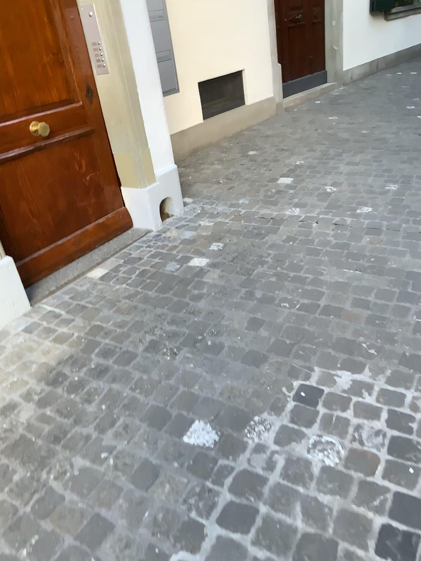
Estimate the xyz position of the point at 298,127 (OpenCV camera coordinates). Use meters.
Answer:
(0.94, -1.57, 4.97)

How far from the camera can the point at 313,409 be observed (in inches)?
64.7

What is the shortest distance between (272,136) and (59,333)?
334cm

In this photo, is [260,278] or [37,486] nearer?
[37,486]

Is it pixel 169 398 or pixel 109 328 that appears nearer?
pixel 169 398

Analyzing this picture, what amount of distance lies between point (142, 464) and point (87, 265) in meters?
1.57

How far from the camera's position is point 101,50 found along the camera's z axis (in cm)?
268

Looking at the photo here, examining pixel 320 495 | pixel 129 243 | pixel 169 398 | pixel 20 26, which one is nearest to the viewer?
pixel 320 495

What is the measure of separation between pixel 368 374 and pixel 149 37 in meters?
2.42

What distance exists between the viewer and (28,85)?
8.14ft

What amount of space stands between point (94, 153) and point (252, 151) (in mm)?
1929

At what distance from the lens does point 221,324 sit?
7.11ft

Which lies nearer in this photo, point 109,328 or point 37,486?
point 37,486

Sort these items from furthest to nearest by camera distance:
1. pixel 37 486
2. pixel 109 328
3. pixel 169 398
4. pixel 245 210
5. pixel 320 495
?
1. pixel 245 210
2. pixel 109 328
3. pixel 169 398
4. pixel 37 486
5. pixel 320 495

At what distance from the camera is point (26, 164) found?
2.54 meters

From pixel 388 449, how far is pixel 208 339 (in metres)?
0.88

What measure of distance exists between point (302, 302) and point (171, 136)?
2.79m

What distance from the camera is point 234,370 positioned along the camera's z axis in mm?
1880

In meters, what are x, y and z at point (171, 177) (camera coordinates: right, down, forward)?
(-0.26, -0.67, 3.21)

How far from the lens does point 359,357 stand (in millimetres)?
1849

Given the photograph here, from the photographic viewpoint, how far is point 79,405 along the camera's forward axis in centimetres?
181

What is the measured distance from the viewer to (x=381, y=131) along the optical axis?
181 inches

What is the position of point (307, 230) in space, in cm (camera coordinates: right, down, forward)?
(61, -28, 290)
